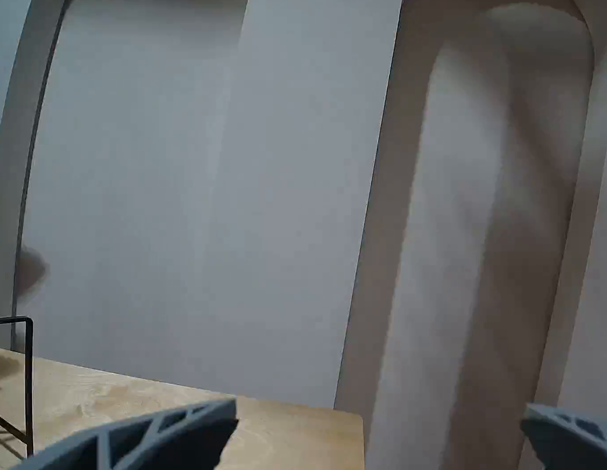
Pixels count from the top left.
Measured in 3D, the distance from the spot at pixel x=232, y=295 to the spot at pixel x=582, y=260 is 4.0 ft.
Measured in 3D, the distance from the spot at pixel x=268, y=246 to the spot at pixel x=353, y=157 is 1.3 ft.
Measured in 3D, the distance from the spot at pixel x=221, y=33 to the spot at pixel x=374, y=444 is 5.4 ft.
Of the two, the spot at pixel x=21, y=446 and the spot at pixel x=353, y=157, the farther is the spot at pixel x=353, y=157.
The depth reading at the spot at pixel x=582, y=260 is 4.4 ft.
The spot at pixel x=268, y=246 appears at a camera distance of 4.7 ft.
